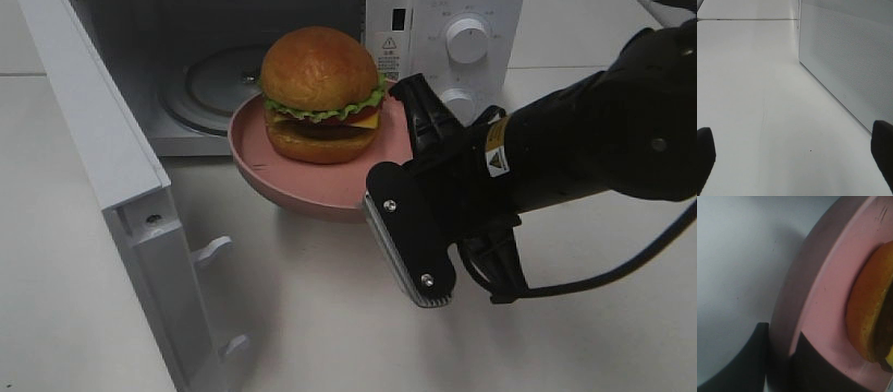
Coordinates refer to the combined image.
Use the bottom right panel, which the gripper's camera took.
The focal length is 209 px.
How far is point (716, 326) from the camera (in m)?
0.221
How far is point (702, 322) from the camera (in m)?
0.210
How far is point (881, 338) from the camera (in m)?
0.128
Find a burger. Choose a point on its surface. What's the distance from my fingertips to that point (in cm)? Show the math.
Where the fingertips would meet: pixel (775, 337), depth: about 12.0 cm
Burger: pixel (876, 304), depth: about 12.9 cm
Ahead = object depth - fingertip depth = 12.9 - 12.0 = 0.9 cm
Right of the fingertips: about 6.1 cm
Down from the fingertips: about -1.8 cm
Distance = sqrt(ahead^2 + right^2 + down^2) = sqrt(0.9^2 + 6.1^2 + (-1.8)^2) = 6.4 cm
